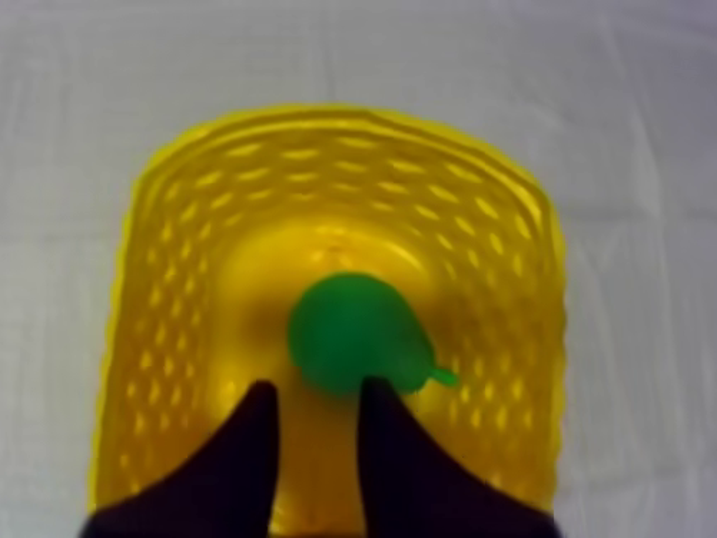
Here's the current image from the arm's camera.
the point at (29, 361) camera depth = 11 inches
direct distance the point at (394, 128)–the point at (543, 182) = 6 inches
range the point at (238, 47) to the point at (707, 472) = 17 inches
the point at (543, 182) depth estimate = 14 inches
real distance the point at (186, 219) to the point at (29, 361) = 5 inches
